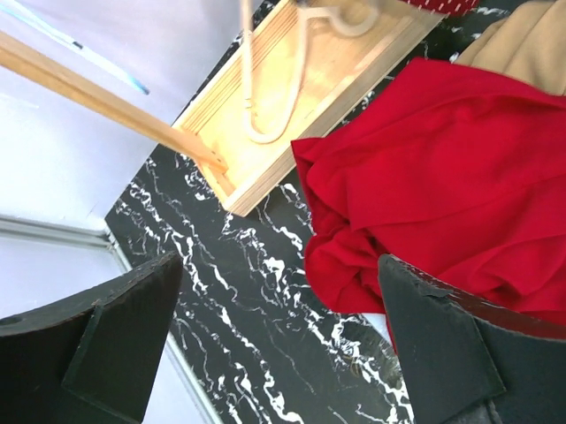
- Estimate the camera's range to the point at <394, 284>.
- about 5.0 inches
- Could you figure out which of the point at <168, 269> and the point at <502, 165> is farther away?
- the point at <502, 165>
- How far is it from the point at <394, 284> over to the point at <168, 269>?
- about 3.4 inches
